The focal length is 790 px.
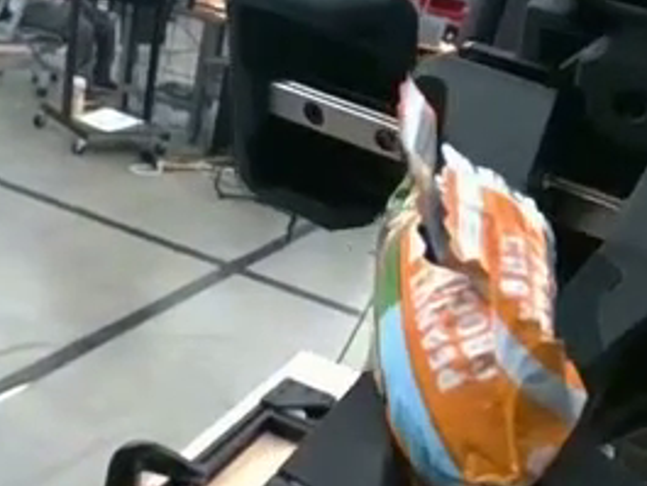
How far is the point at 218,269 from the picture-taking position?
3275 millimetres

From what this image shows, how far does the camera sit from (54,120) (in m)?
4.681

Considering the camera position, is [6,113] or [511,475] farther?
[6,113]

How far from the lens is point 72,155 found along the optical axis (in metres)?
4.293

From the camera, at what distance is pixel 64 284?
291.4cm

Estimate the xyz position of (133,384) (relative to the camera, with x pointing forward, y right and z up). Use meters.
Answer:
(2.395, -0.571, -0.428)

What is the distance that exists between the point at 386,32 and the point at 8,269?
2997 millimetres

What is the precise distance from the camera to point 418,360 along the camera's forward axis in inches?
3.10

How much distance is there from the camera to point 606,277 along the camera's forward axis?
12.3 centimetres

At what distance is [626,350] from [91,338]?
2.617 metres

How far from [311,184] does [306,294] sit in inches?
119.62

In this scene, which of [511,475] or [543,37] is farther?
[543,37]

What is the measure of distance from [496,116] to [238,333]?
271.5 cm

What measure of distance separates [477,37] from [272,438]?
620mm

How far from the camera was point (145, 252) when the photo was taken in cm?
329.1

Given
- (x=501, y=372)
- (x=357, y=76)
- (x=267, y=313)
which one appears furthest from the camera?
(x=267, y=313)

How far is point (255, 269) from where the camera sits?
334.8 centimetres

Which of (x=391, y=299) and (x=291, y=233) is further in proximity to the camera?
(x=291, y=233)

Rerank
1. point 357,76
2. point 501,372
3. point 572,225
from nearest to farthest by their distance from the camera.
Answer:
point 501,372
point 572,225
point 357,76

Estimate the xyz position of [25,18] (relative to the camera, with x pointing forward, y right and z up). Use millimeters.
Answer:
(4720, -1731, 1306)

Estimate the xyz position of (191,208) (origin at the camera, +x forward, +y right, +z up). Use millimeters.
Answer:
(3888, -635, 163)

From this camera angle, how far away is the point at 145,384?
7.895 feet

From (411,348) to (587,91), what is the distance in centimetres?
9.6
